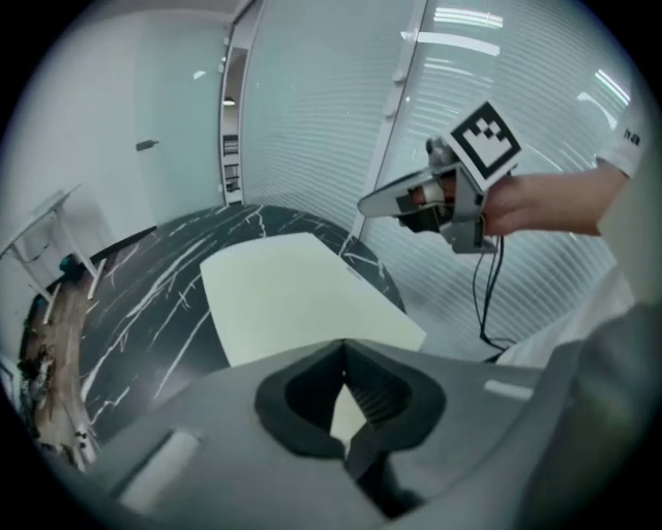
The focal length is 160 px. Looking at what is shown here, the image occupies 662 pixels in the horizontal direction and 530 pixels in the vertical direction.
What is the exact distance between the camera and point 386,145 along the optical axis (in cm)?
35.1

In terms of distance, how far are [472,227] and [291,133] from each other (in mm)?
741

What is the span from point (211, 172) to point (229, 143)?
51.3 cm

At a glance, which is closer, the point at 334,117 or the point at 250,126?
the point at 334,117

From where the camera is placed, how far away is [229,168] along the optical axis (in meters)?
1.656

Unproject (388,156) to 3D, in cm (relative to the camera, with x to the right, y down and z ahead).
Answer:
(14.2, -29.3, 37.0)

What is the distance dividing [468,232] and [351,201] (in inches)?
16.03

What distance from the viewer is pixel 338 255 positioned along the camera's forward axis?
408 mm

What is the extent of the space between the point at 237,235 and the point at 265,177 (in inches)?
23.80

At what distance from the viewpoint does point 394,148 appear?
0.349 m

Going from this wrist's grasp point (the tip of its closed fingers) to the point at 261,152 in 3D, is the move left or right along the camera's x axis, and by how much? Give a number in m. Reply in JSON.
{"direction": "left", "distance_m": 0.438}

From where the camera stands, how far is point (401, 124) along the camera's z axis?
0.306 meters

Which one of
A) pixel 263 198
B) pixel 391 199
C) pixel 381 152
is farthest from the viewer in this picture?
pixel 263 198

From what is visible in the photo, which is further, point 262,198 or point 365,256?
point 262,198

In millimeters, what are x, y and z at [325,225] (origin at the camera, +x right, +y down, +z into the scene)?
(-38, -130, 522)

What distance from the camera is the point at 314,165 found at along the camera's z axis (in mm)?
540

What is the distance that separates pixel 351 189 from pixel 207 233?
0.461 m

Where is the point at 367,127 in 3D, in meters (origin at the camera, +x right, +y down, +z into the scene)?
(0.089, -0.387, 0.360)

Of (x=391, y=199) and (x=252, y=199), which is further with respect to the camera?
(x=252, y=199)

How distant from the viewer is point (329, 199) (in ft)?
1.849

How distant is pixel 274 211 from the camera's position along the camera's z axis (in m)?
0.532

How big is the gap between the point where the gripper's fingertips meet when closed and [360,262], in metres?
0.305

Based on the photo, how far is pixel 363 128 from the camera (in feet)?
1.209

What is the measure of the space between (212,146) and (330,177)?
5.717ft

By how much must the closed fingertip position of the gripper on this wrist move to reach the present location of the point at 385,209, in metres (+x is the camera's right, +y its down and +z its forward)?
(0.052, -0.119, 0.071)

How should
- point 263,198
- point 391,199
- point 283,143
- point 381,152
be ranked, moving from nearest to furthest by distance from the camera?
point 391,199
point 381,152
point 283,143
point 263,198
